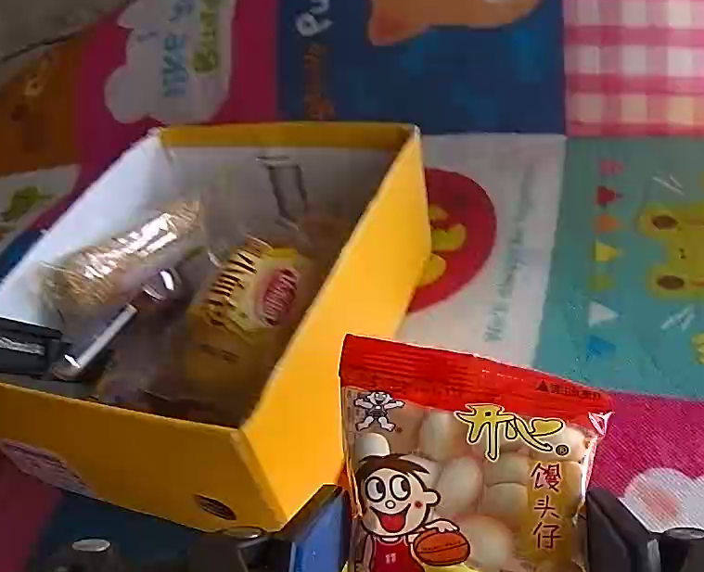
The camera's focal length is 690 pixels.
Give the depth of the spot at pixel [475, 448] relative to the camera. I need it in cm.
approximately 11.7 cm
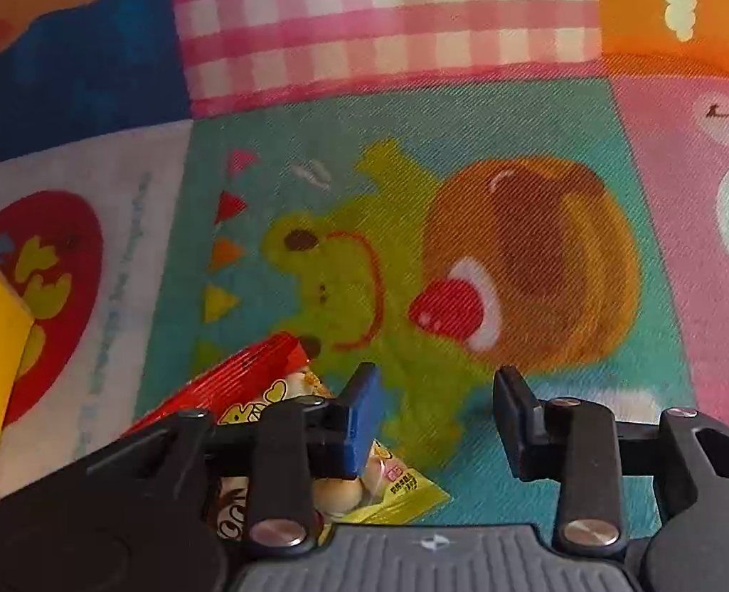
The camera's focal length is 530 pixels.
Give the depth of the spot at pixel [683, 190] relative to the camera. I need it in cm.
approximately 18.4 cm
